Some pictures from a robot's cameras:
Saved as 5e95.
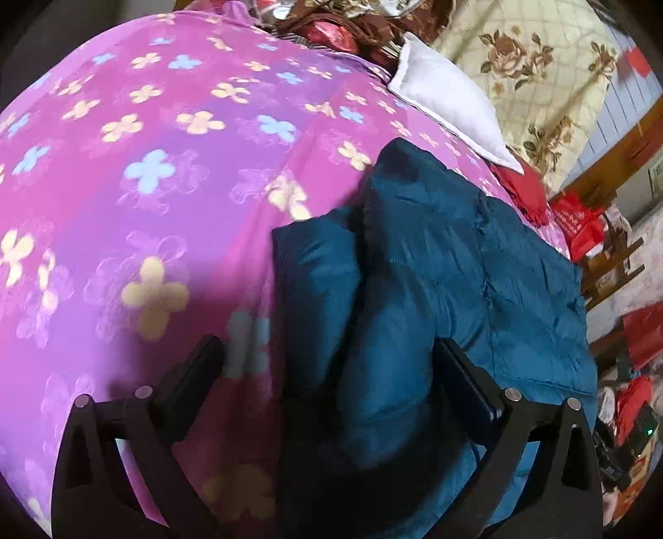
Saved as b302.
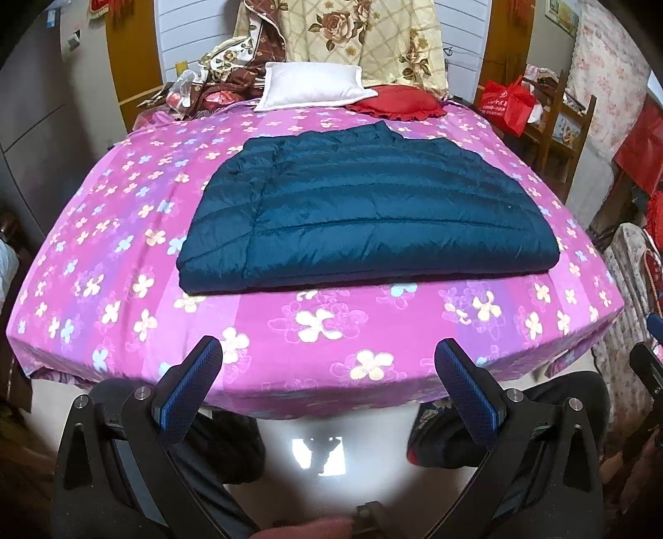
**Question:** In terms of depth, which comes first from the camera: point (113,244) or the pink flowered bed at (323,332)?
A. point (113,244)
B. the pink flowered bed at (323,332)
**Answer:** B. the pink flowered bed at (323,332)

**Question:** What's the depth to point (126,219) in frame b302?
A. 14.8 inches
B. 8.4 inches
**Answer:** A. 14.8 inches

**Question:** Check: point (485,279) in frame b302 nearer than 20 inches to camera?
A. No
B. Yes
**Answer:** B. Yes

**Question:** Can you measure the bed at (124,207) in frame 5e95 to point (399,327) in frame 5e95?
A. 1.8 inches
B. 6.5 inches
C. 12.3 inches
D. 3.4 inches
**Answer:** B. 6.5 inches

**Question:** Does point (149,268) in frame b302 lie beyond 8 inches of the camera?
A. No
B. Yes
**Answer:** B. Yes

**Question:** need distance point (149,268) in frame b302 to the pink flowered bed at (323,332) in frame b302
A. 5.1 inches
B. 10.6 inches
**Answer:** B. 10.6 inches

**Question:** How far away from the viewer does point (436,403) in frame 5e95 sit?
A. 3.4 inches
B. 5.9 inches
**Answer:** A. 3.4 inches

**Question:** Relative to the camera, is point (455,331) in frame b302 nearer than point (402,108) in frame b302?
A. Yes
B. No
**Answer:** A. Yes

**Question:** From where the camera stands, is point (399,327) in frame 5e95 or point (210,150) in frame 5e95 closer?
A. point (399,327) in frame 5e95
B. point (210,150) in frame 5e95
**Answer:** A. point (399,327) in frame 5e95

